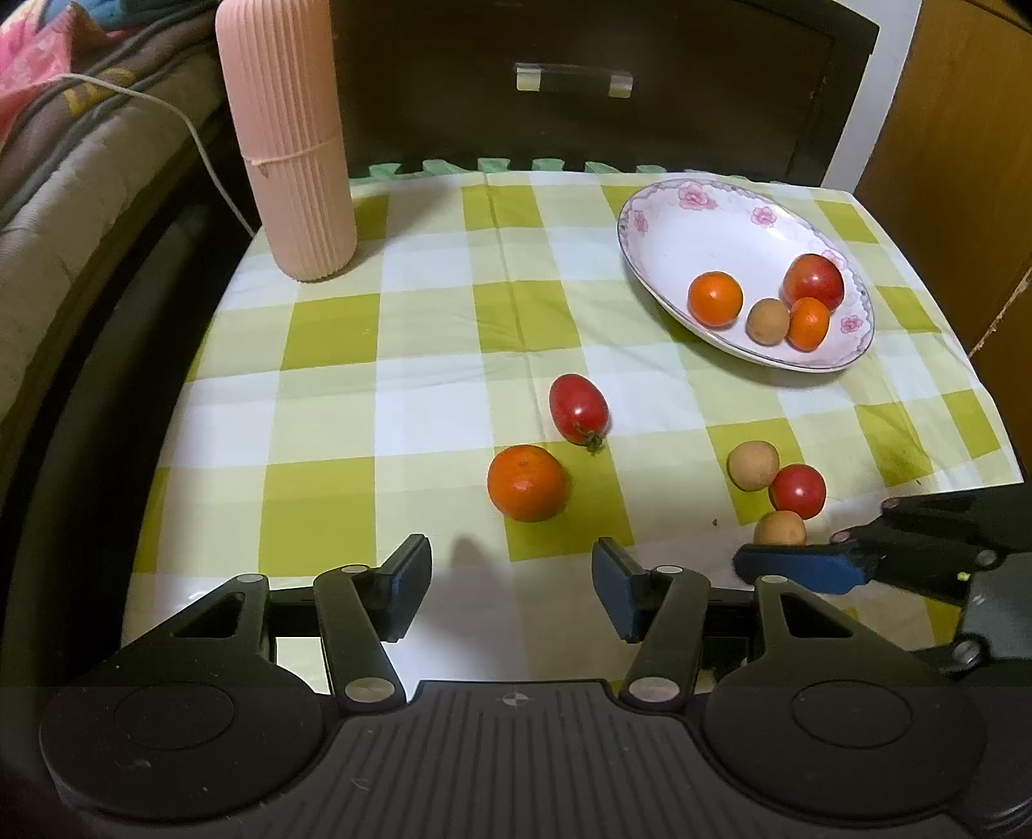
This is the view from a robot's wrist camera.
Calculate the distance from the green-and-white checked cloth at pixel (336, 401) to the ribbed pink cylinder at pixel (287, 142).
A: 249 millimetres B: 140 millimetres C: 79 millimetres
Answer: B
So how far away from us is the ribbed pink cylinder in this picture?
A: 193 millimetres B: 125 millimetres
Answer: A
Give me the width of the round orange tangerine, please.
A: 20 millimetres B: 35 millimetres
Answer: B
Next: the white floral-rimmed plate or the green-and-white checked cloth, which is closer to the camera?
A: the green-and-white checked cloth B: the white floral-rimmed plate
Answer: A
